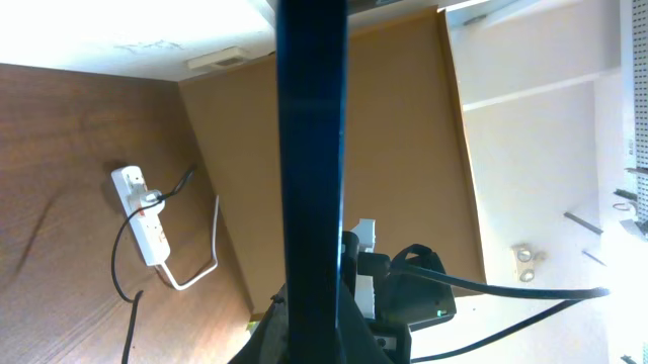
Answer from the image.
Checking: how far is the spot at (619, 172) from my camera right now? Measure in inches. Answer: 87.1 in
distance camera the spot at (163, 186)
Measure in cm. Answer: 79.1 cm
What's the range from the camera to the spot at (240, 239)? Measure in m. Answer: 1.099 m
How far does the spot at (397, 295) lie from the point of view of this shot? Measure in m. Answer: 0.273 m
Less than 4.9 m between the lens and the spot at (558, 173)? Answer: yes
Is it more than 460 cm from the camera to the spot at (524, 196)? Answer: no
